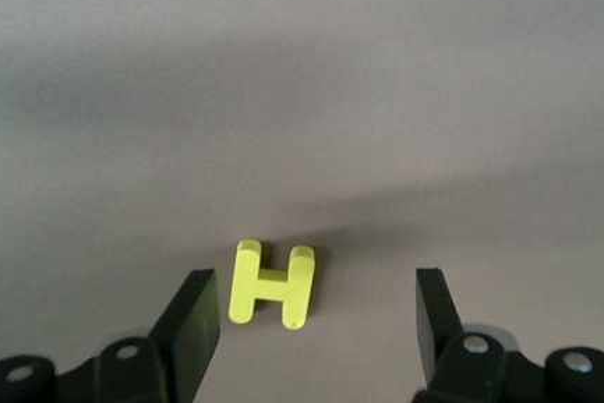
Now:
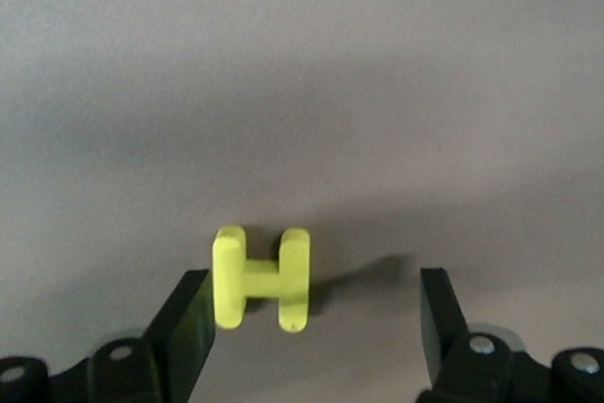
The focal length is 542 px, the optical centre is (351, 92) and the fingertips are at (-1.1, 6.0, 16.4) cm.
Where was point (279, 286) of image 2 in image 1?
[285, 292]
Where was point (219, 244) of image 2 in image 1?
[237, 254]
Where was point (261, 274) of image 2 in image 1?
[270, 279]
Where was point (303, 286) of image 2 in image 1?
[306, 291]
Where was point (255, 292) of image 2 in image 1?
[263, 295]
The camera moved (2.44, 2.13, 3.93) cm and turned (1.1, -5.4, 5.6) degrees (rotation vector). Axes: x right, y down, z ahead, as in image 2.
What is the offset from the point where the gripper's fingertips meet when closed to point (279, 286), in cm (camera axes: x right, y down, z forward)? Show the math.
Match in image 1: (285, 292)
Lens distortion: small
With the camera's turn undone = (285, 292) rotated by (-1.1, 5.4, -5.6) degrees = (356, 306)
Disparity in x = 356 - 279 = 77 px
Pixels from centre = 356 - 351 = 5 px
Depth = (focal length × move right - pixels from centre × move ahead) / disparity = (542 × 2.44 - 5 × 3.93) / 77 = (1322.48 - 19.65) / 77 = 1302.83 / 77 = 16.9 cm
Right of the camera = (x - centre x) × depth / focal length = (279 - 351) × 16.9 / 542 = -2.2 cm
Down from the camera = (y - centre y) × depth / focal length = (286 - 92) × 16.9 / 542 = 6.0 cm
Offset = (right, down, depth) - fingertips = (-2.2, 6.0, 16.9) - (-1.1, 6.0, 16.4) = (-1.1, 0.0, 0.5) cm
Would the fingertips close on that exact spot? maybe
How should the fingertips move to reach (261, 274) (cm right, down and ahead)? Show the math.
Match in image 1: (270, 279)
Lens distortion: small
With the camera's turn undone = (270, 279) rotated by (-1.1, 5.4, -5.6) degrees = (340, 294)
Disparity in x = 340 - 261 = 79 px
Pixels from centre = 340 - 351 = -11 px
Depth = (focal length × move right - pixels from centre × move ahead) / disparity = (542 × 2.44 - (-11) × 3.93) / 79 = (1322.48 - (-43.23)) / 79 = 1365.71 / 79 = 17.3 cm
Right of the camera = (x - centre x) × depth / focal length = (261 - 351) × 17.3 / 542 = -2.9 cm
Down from the camera = (y - centre y) × depth / focal length = (274 - 92) × 17.3 / 542 = 5.8 cm
Offset = (right, down, depth) - fingertips = (-2.9, 5.8, 17.3) - (-1.1, 6.0, 16.4) = (-1.8, -0.2, 0.9) cm
Would the fingertips close on that exact spot? maybe
